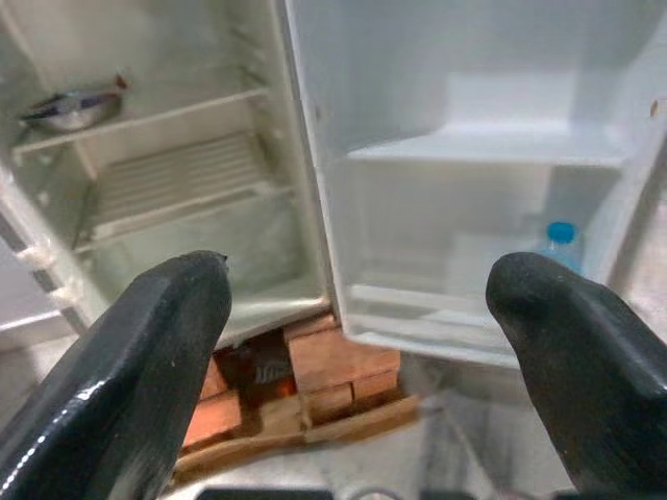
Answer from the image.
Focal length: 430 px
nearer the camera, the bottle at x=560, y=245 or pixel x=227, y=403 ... the bottle at x=560, y=245
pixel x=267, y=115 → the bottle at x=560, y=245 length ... 54 centimeters
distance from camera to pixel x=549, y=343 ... 8 centimeters
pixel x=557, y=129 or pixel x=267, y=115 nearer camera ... pixel x=557, y=129
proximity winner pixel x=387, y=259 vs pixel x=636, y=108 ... pixel x=636, y=108
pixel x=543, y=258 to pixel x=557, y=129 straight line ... 45 centimeters
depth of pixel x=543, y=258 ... 9 centimeters
